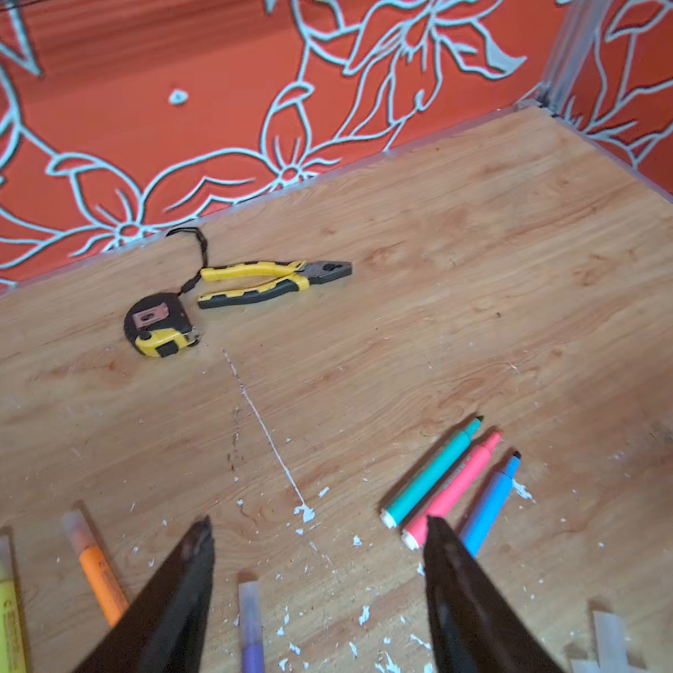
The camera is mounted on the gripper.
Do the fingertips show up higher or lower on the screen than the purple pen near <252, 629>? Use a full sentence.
In the camera image, the fingertips appear higher than the purple pen near <252, 629>.
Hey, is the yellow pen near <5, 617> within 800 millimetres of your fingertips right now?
Yes.
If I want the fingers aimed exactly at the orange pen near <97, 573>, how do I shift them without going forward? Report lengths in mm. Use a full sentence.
Aligning the claw with the orange pen near <97, 573> in the gripper's frame takes 162 millimetres left and 203 millimetres down.
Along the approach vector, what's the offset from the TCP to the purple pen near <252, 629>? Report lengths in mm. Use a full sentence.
The gripper's remaining advance to be level with the purple pen near <252, 629> is 91 millimetres.
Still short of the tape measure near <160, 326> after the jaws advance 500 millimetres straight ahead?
No.
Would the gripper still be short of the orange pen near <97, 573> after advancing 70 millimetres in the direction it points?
Yes.
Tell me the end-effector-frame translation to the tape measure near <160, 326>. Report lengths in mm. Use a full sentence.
The gripper should go 149 millimetres left, 86 millimetres down and 282 millimetres forward.
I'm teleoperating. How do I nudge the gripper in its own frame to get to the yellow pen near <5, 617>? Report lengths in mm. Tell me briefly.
Go 225 millimetres left, 220 millimetres down and 100 millimetres forward.
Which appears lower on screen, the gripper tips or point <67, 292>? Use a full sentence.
The gripper tips are lower in the camera image.
